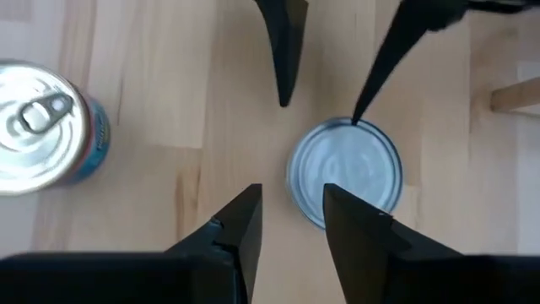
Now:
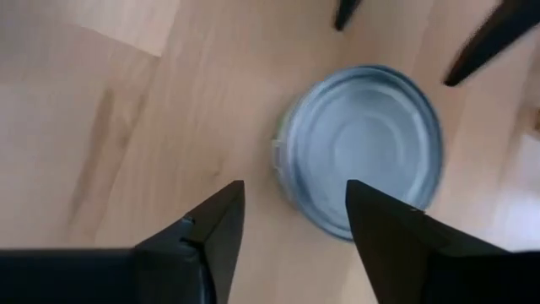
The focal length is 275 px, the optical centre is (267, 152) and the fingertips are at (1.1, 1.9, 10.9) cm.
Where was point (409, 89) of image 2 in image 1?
[365, 123]
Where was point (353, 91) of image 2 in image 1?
[326, 135]
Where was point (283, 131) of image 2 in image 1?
[289, 172]
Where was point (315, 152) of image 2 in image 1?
[310, 180]
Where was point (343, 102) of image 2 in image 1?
[322, 143]
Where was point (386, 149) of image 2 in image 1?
[359, 168]
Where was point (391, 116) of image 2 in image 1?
[357, 145]
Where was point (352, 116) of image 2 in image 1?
[330, 152]
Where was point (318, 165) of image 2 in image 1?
[317, 189]
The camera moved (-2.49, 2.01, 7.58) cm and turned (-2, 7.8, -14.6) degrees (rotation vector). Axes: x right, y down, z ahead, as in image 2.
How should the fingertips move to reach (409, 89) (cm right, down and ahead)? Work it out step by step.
Match in image 1: (365, 123)
Lens distortion: small
Without the rotation = (365, 123) rotated by (2, -7.8, 14.6) degrees = (330, 135)
Shift in x = 330 - 409 = -79 px
Pixels from centre = 330 - 267 = 63 px
Depth = (focal length × move right - pixels from centre × move ahead) / shift = (275 × (-2.49) - 63 × 7.58) / (-79) = (-684.75 - 477.54) / (-79) = -1162.29 / (-79) = 14.7 cm
Right of the camera = (x - centre x) × depth / focal length = (409 - 267) × 14.7 / 275 = 7.6 cm
Down from the camera = (y - centre y) × depth / focal length = (89 - 152) × 14.7 / 275 = -3.4 cm
From the fingertips = (right, down, depth) - fingertips = (7.6, -3.4, 14.7) - (1.1, 1.9, 10.9) = (6.5, -5.3, 3.8) cm
Would closing now pinch that exact spot? no
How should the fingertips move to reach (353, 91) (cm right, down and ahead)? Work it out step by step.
Match in image 1: (326, 135)
Lens distortion: small
Without the rotation = (326, 135) rotated by (2, -7.8, 14.6) degrees = (292, 136)
Shift in x = 292 - 353 = -61 px
Pixels from centre = 292 - 267 = 25 px
Depth = (focal length × move right - pixels from centre × move ahead) / shift = (275 × (-2.49) - 25 × 7.58) / (-61) = (-684.75 - 189.5) / (-61) = -874.25 / (-61) = 14.3 cm
Right of the camera = (x - centre x) × depth / focal length = (353 - 267) × 14.3 / 275 = 4.5 cm
Down from the camera = (y - centre y) × depth / focal length = (91 - 152) × 14.3 / 275 = -3.2 cm
From the fingertips = (right, down, depth) - fingertips = (4.5, -3.2, 14.3) - (1.1, 1.9, 10.9) = (3.4, -5.1, 3.4) cm
Would closing now pinch that exact spot? no
